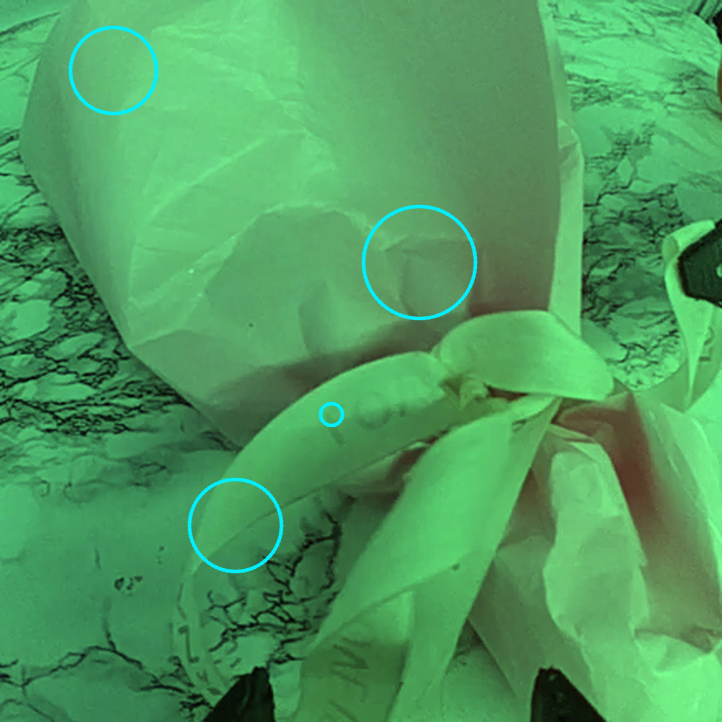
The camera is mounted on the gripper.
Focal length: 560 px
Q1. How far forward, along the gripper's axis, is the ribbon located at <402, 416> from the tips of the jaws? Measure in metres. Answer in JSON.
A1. {"estimate_m": 0.080}

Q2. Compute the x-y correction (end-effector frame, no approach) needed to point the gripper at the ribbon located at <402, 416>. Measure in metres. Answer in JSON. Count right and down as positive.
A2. {"right_m": 0.001, "down_m": -0.019}

